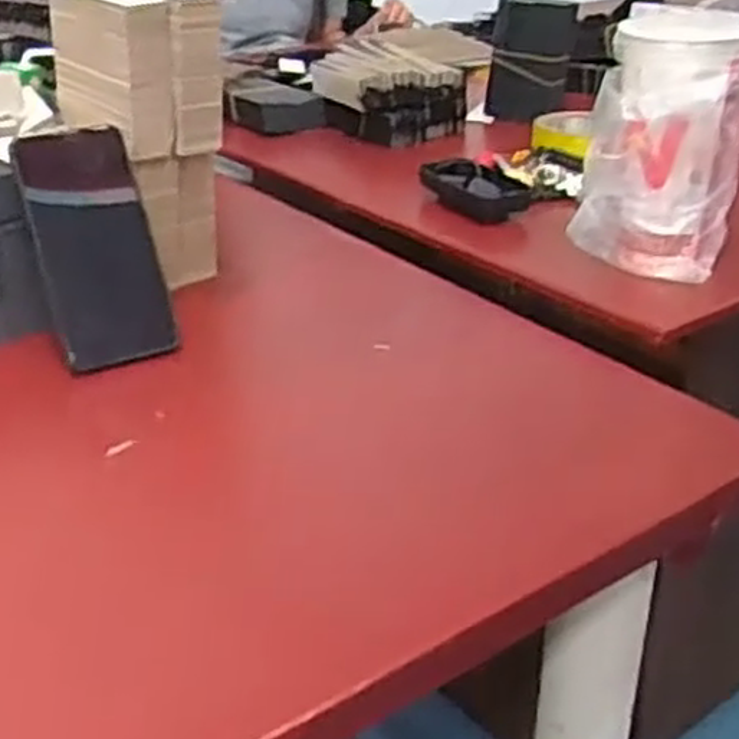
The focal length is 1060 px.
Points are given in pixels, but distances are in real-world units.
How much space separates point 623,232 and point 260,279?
1.115ft

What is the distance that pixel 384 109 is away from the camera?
3.375 ft

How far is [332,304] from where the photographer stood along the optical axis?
2.979ft

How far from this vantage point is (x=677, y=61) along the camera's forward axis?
0.665m

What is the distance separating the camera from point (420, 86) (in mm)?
1031

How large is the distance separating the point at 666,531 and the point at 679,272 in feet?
0.864

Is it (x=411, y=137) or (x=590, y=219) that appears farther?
(x=411, y=137)

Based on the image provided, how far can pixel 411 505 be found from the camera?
0.631m

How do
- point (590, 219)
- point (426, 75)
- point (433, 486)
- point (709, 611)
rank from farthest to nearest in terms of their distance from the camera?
1. point (709, 611)
2. point (426, 75)
3. point (590, 219)
4. point (433, 486)

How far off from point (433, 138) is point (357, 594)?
0.640m

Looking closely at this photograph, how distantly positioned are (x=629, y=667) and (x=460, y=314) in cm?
30.5

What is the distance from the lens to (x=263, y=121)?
3.560 ft

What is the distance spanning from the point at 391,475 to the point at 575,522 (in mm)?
165

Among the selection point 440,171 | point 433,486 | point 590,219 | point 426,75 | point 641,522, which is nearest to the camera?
point 641,522

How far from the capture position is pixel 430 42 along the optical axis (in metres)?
1.483

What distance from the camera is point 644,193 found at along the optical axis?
0.709 meters

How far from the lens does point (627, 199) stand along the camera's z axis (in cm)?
72.6

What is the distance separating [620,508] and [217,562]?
22.9 centimetres

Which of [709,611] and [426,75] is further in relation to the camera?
[709,611]

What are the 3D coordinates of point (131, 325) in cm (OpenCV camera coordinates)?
(-15.5, -2.9, 68.9)

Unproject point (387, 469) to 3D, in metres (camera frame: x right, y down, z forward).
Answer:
(0.012, 0.065, 0.696)

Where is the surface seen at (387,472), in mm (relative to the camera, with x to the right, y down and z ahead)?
(12, 67, 691)

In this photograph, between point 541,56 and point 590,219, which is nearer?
point 590,219
